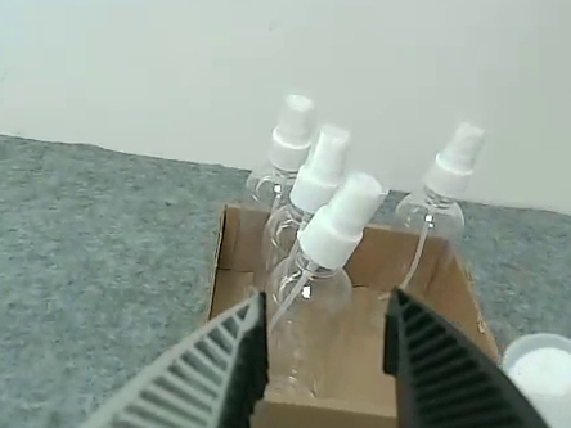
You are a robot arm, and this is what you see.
[request] So which is further, the spot at pixel <444, 190> or the spot at pixel <169, 167>? Answer in a sentence.
[reply] Of the pair the spot at pixel <444, 190> and the spot at pixel <169, 167>, the one farther out is the spot at pixel <169, 167>.
[request] How far apart, point to point, are the spot at pixel <169, 167> and the spot at pixel <292, 32>? Roughly is fine. Answer in a sentence.
[reply] The real-world distance between the spot at pixel <169, 167> and the spot at pixel <292, 32> is approximately 0.17 metres.
[request] camera to the spot at pixel <207, 49> distance pls
Roughly is fine. Answer in a sentence.
[reply] The range from the camera to the spot at pixel <207, 49> is 0.55 metres.
[request] depth from camera for the spot at pixel <257, 46>
Roughly is fine. Answer in a sentence.
[reply] As far as I can tell, the spot at pixel <257, 46> is 0.55 metres from the camera.
